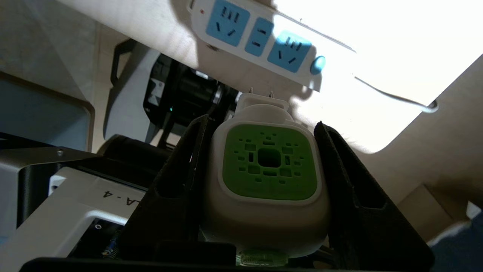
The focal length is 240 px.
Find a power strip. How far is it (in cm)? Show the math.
Pixel: (237, 25)
Edge pixels: (260, 65), (282, 14)
Size in the image = sqrt((282 - 260)^2 + (65 - 14)^2) = 56 px
Actual size ≈ 5.1 cm
Distance from the camera = focal length * actual size / size in the image = 240 * 5.1 / 56 = 21.9 cm
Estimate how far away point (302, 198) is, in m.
0.086
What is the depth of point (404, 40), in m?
0.257
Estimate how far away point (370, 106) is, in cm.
29.6
